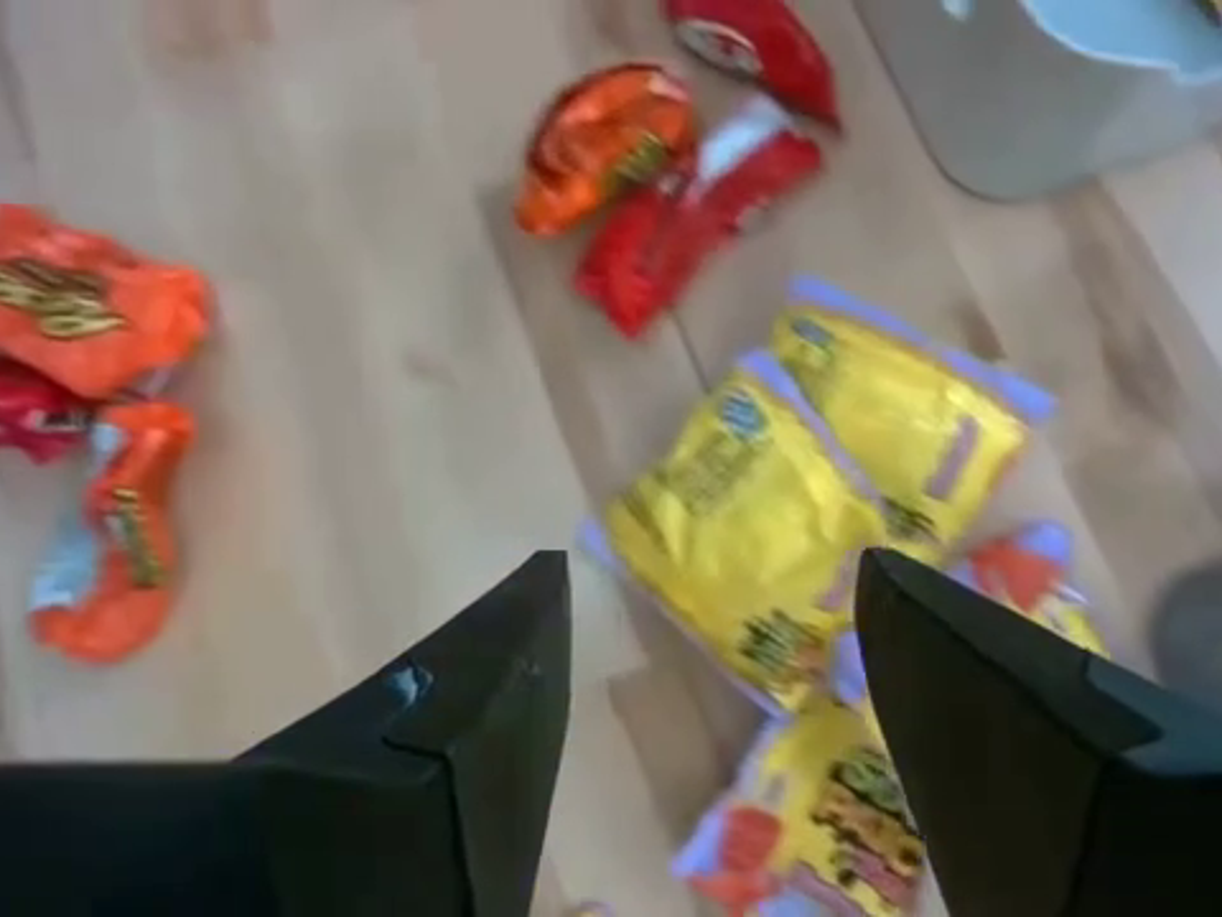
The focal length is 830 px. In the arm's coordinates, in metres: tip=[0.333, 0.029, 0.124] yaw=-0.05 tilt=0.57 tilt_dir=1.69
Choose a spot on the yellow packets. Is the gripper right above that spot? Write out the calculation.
Yellow packets: at (828, 485)
Where the gripper would land: (745, 610)
Offset right in the image ≈ 0.023 m
Offset up in the image ≈ 0.033 m
Image right, in the arm's axes = (cos(yaw), sin(yaw)) = (cos(-0.05), sin(-0.05)) = (0.999, -0.050)
Image up, in the arm's axes = (-sin(yaw), cos(yaw)) = (0.050, 0.999)
Move = offset right * image right + offset up * image up = 0.023 * (0.999, -0.050) + 0.033 * (0.050, 0.999) = (0.025, 0.032) m
New position = tip + move = (0.333, 0.029) + (0.025, 0.032) = (0.358, 0.061) m
Distance to move = sqrt(0.025^2 + 0.032^2) = 0.041 m
Lined up (within 0.02 m)? 0.041 >= 0.02, so no
